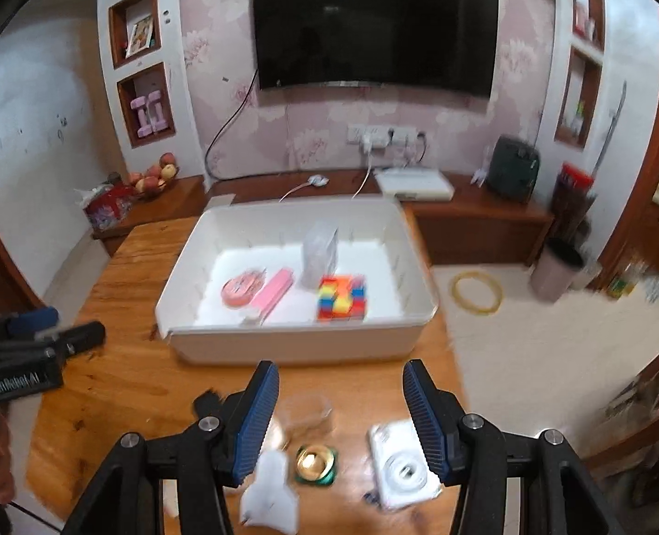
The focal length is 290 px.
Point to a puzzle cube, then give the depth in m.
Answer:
[341, 296], 0.322 m

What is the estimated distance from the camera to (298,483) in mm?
219

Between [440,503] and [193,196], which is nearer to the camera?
[440,503]

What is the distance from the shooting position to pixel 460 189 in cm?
124.2

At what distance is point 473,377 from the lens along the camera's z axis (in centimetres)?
92.7

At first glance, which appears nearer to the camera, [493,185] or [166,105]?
[166,105]

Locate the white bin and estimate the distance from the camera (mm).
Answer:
[291,348], 289 mm

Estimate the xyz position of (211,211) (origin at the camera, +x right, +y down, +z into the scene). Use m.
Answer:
(-0.191, -0.093, 0.430)

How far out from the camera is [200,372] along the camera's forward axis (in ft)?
1.030

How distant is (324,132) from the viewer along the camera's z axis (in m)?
1.265

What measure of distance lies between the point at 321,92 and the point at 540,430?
167.0 centimetres

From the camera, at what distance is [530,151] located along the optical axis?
1.038m

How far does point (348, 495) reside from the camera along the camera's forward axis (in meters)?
0.208

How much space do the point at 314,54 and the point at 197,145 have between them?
0.666 m

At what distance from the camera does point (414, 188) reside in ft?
3.766

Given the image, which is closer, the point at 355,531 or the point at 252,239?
the point at 355,531

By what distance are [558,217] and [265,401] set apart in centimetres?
163.4

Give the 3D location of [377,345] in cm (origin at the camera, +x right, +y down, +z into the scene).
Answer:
(5.1, 8.2, 29.1)

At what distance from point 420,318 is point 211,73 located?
1367 mm
